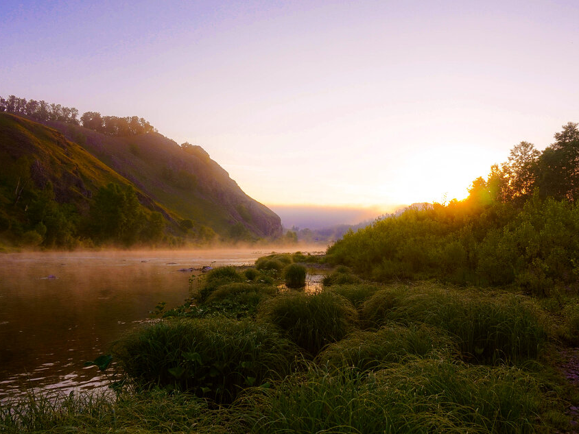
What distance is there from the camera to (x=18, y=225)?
2808 inches

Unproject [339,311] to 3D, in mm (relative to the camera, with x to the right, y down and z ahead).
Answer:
(1413, 2660, 11710)

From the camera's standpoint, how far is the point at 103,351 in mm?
11941

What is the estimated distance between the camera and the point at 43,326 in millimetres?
15266

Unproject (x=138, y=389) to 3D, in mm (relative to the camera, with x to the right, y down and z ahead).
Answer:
(-2773, 3184, 7661)

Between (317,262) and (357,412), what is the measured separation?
145ft

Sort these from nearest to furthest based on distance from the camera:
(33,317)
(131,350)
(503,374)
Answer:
(503,374)
(131,350)
(33,317)

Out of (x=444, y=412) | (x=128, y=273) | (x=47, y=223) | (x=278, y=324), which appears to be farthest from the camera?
(x=47, y=223)

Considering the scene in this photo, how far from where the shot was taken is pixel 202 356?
840 centimetres

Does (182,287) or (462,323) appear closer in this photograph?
(462,323)

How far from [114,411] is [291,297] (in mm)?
7263

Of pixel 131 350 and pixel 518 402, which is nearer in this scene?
pixel 518 402

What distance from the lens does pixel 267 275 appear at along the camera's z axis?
2935cm

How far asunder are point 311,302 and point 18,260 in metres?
49.4

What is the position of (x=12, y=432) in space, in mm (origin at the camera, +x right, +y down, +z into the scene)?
(-3216, 2505, 4815)

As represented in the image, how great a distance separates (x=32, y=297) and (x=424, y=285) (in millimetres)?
19479

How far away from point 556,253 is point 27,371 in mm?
18988

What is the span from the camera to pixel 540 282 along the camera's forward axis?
1721 centimetres

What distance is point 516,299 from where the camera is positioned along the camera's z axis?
11.7m

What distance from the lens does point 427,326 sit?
31.0ft

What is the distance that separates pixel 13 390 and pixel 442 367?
8684mm

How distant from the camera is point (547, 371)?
8.37 m

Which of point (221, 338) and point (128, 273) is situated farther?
point (128, 273)
